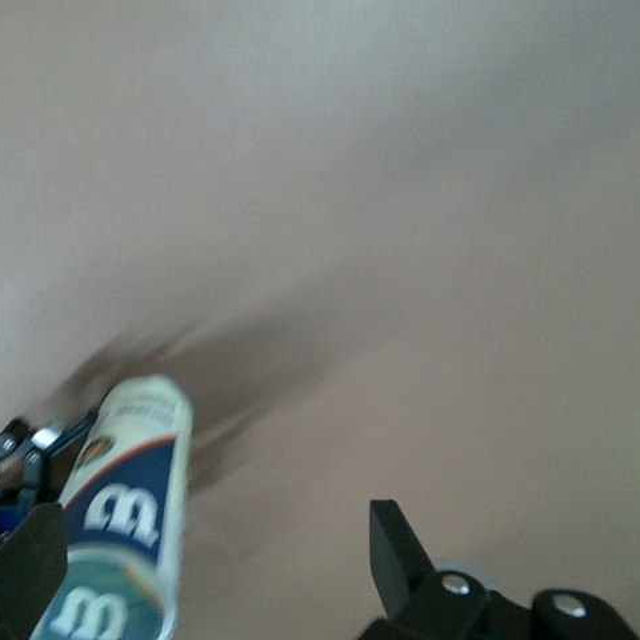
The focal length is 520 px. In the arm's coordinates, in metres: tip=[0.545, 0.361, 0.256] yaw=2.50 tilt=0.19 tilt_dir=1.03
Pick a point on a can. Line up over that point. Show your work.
Can: at (127, 519)
Going straight down, the gripper lands at: (228, 300)
Gap right in the image ≈ -0.048 m
Gap up in the image ≈ -0.058 m
Image right, in the arm's axes = (cos(yaw), sin(yaw)) = (cos(2.50), sin(2.50)) = (-0.801, 0.598)
Image up, in the arm's axes = (-sin(yaw), cos(yaw)) = (-0.598, -0.801)
Move = gap right * image right + gap up * image up = -0.048 * (-0.801, 0.598) + (-0.058) * (-0.598, -0.801) = (0.073, 0.018) m
New position = tip + move = (0.545, 0.361) + (0.073, 0.018) = (0.618, 0.379) m
Distance to move = sqrt(0.073^2 + 0.018^2) = 0.075 m
Lined up before the move (within 0.02 m)? 0.075 >= 0.02, so no
